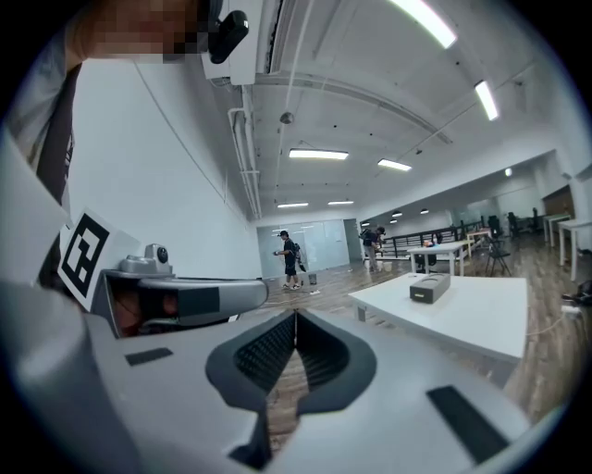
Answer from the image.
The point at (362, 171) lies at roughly 442 centimeters from the camera.
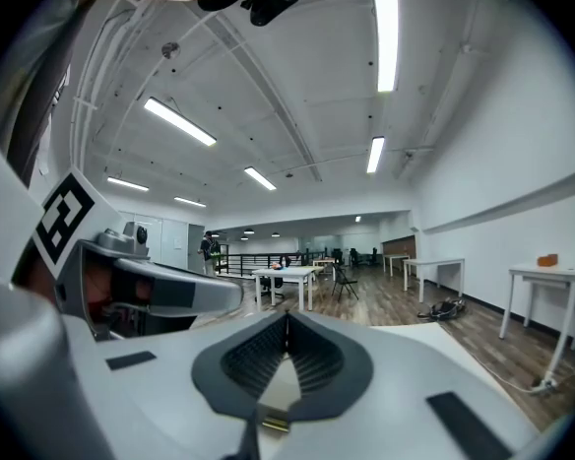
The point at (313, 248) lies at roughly 574 centimeters from the camera.
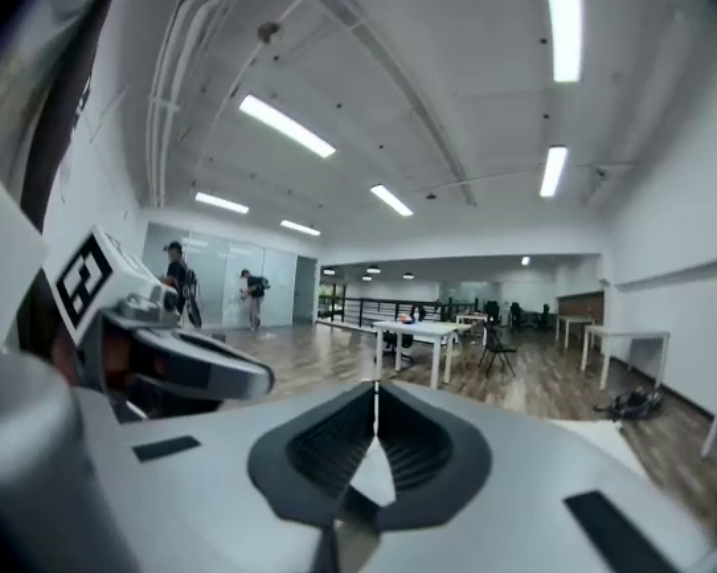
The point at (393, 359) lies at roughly 310 centimeters from the camera.
